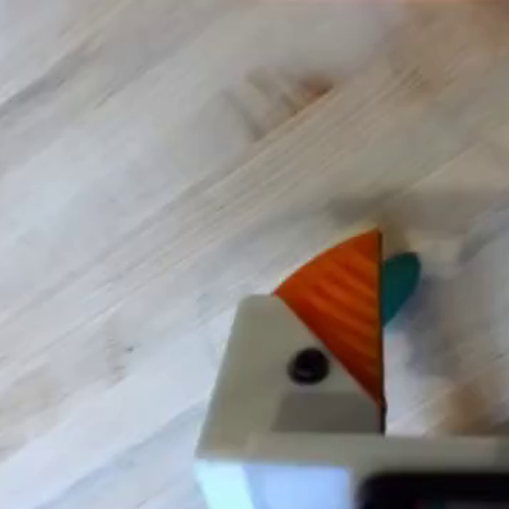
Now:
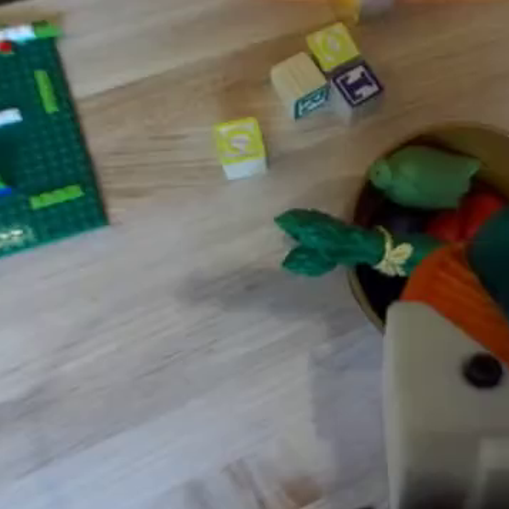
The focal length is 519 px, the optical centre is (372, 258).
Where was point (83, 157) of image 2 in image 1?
out of view
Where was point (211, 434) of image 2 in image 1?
[242, 70]
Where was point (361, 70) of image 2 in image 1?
out of view
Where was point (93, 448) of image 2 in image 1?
[157, 95]
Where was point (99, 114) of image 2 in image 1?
out of view
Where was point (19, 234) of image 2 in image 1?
out of view
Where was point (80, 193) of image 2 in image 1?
out of view
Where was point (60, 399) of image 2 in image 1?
[126, 66]
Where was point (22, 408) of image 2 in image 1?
[101, 77]
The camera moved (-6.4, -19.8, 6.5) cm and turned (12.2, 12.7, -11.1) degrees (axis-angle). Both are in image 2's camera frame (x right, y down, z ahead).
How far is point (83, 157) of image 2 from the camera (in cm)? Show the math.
Match in image 1: out of view, so can't triangulate
Depth by eye ≈ 36.8 cm
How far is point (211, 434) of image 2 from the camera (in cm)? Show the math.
Match in image 1: (242, 70)
Lens distortion: small
With the camera's turn undone = (242, 70) rotated by (-12.2, -12.7, 11.1) degrees = (153, 146)
Parallax in y = 146 - 434 = -288 px
Pixels from centre = 146 - 258 = -112 px
Depth = (focal length · move down - pixels from centre · move ahead) / parallax = (519 · (-19.8) - (-112) · 6.5) / (-288) = (-10276.2 - (-728)) / (-288) = -9548.2 / (-288) = 33.2 cm
